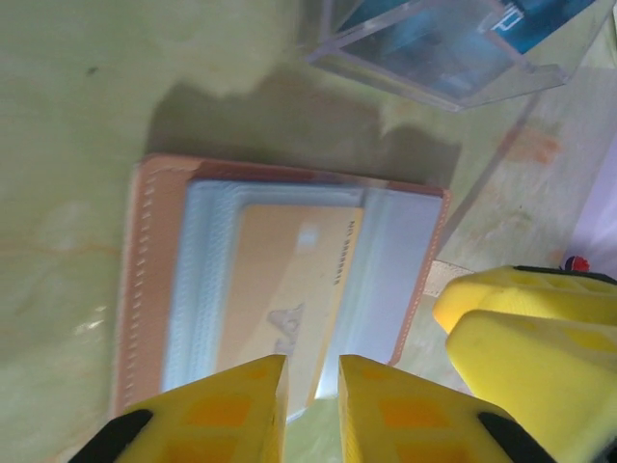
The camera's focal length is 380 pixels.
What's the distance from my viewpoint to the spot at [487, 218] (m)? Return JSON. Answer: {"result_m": 0.276}
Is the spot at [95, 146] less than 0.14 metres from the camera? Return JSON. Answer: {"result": true}
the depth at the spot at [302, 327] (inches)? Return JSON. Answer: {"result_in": 5.4}
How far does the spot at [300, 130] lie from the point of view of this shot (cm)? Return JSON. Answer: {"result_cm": 12.1}
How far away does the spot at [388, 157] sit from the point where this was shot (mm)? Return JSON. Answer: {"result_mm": 161}
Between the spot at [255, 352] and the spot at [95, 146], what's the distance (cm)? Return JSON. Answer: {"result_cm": 7.7}
